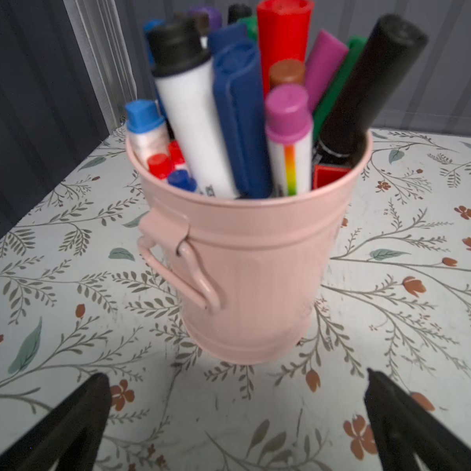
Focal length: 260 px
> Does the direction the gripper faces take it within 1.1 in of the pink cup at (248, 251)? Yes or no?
no
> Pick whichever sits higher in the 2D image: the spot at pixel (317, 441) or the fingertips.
the fingertips
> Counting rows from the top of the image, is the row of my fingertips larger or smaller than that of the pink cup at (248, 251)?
larger
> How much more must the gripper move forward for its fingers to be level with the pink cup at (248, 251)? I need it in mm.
12 mm
